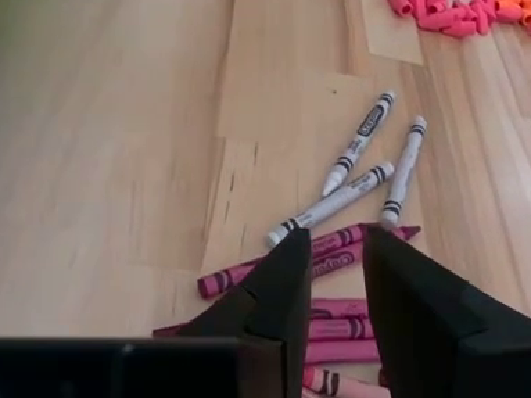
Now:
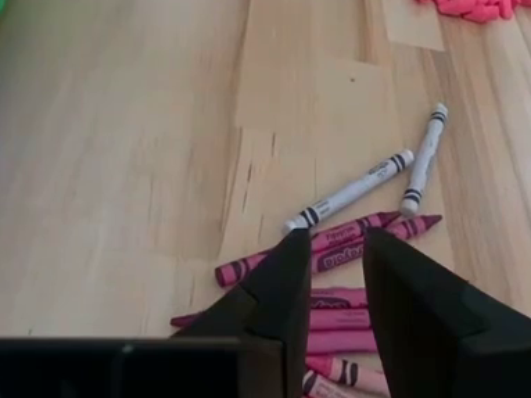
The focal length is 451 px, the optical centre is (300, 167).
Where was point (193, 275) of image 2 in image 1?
[175, 286]
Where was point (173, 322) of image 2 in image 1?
[156, 333]
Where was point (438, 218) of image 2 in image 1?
[417, 229]
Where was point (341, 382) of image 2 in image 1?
[322, 392]
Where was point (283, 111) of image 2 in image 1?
[266, 122]
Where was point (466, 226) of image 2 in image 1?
[444, 237]
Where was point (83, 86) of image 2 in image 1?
[64, 94]
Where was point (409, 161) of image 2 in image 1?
[389, 173]
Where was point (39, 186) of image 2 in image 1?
[18, 196]
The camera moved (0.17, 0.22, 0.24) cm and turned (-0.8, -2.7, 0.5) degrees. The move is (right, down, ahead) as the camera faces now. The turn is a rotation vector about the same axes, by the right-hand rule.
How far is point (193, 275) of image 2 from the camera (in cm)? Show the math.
Match in image 1: (175, 286)
Lens distortion: small
Corrected for the turn = (175, 286) rotated by (0.8, 2.7, -0.5) degrees = (199, 279)
Disparity in x = 199 - 193 = 6 px, too small to triangulate
Depth ≈ 18.2 cm
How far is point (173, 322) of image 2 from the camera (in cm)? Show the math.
Match in image 1: (156, 333)
Lens distortion: small
Corrected for the turn = (156, 333) rotated by (0.8, 2.7, -0.5) degrees = (181, 325)
Disparity in x = 181 - 173 = 8 px, too small to triangulate
Depth ≈ 16.8 cm
